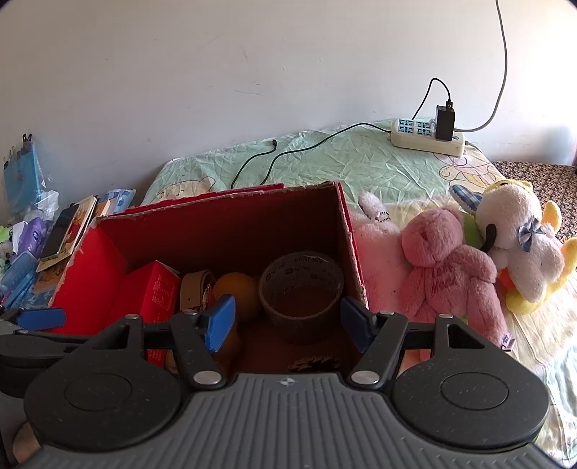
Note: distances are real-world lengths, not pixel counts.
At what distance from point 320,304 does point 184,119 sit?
53.6cm

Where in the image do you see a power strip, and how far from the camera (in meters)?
(426,139), 0.477 meters

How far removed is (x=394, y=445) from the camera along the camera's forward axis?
3.2 centimetres

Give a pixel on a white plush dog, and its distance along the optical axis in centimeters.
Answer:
(516, 235), 18.7 centimeters

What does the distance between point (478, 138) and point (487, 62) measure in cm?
24.7

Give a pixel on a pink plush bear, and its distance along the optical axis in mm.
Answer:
(447, 274), 204 mm

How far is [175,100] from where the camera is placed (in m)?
0.537

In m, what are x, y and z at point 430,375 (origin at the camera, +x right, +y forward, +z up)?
(0.034, 0.051, -0.034)

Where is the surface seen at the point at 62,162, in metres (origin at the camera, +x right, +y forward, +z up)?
(-0.687, 0.579, 0.212)

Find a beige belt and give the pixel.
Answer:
(195,285)

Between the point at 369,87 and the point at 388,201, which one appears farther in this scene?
the point at 369,87

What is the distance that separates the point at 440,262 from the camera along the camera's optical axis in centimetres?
21.2

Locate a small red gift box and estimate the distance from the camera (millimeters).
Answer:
[155,292], 265 millimeters

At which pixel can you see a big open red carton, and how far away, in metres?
(346, 231), 0.194 metres

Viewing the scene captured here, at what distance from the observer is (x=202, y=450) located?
3.1cm

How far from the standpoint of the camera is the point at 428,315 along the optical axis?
0.709ft

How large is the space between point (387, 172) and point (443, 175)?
0.361ft

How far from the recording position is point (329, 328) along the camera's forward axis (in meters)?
0.244

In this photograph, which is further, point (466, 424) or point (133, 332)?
point (133, 332)

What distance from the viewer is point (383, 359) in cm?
6.2

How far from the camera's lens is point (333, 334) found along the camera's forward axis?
253mm

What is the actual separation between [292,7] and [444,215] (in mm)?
514

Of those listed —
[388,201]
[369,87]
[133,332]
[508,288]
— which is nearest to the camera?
[133,332]
